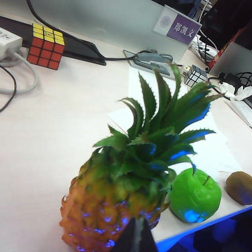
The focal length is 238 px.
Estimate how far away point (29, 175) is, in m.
0.299
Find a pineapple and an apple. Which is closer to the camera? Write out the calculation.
Pineapple: at (112, 210), depth ≈ 20.9 cm
Apple: at (196, 196), depth ≈ 33.5 cm
Depths: 20.9 < 33.5
Closer: pineapple
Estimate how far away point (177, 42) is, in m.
0.861
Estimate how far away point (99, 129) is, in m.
0.429
